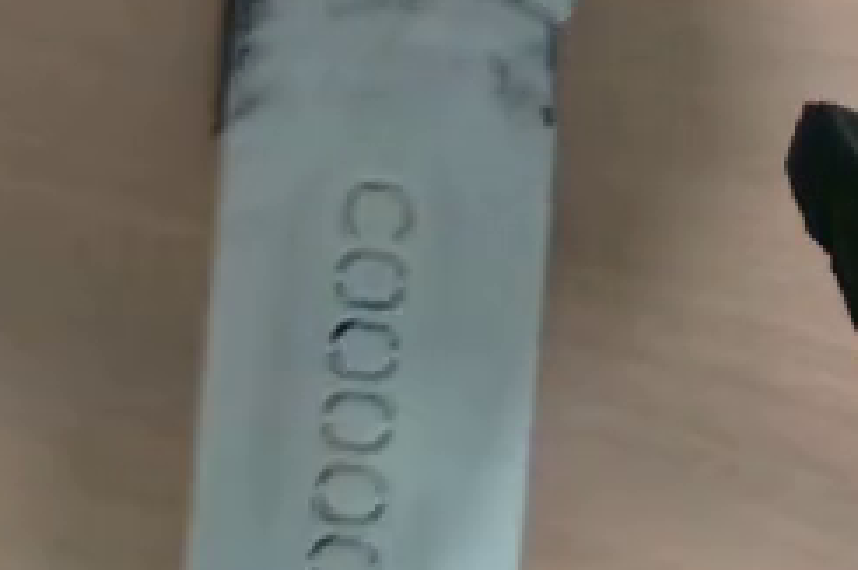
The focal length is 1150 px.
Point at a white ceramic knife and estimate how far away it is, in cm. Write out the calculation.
Position in the image: (404, 5)
Opposite edges: (220, 120), (550, 163)
Span in the image = √((550 − 220)² + (163 − 120)²) = 333 px
True span ≈ 4.5 cm
Distance from the camera = focal length × true span ÷ span in the image = 1150 × 4.5 ÷ 333 = 15.5 cm
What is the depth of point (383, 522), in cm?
14.5
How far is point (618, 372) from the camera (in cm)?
16.3
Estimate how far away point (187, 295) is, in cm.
16.1
